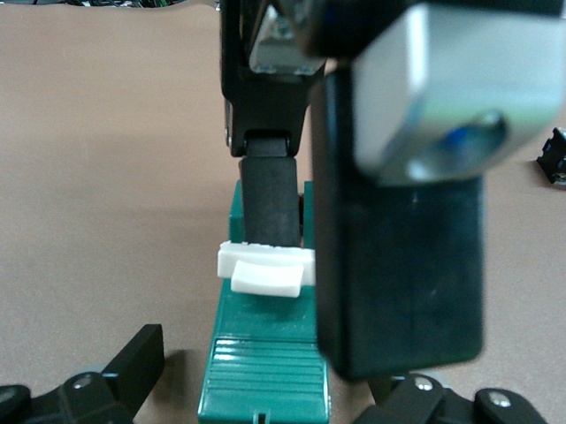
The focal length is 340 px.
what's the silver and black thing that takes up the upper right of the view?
part of a robot gripper
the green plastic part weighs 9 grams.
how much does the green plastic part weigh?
the green plastic part weighs 9 grams.
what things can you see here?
black and silver gripper parts, a green plastic piece with a white part, a tan surface
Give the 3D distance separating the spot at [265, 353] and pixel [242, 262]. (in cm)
3.3 cm
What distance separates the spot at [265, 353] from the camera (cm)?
12.2 cm
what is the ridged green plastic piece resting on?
the tan surface
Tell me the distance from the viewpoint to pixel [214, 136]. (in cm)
28.6 cm
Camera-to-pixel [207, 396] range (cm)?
11.2 cm
